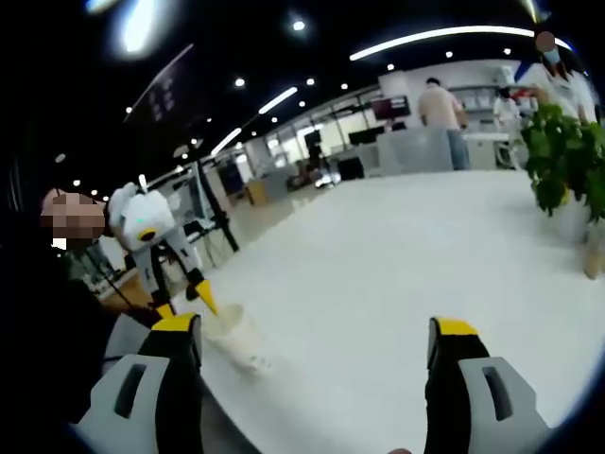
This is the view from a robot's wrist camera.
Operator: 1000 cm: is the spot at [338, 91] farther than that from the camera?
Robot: No
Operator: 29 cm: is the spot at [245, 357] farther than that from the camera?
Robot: No
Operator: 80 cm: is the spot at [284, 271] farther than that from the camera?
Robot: No
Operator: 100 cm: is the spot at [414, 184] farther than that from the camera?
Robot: No
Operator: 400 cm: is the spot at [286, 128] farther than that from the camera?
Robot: Yes
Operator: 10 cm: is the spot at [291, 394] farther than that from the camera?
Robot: Yes
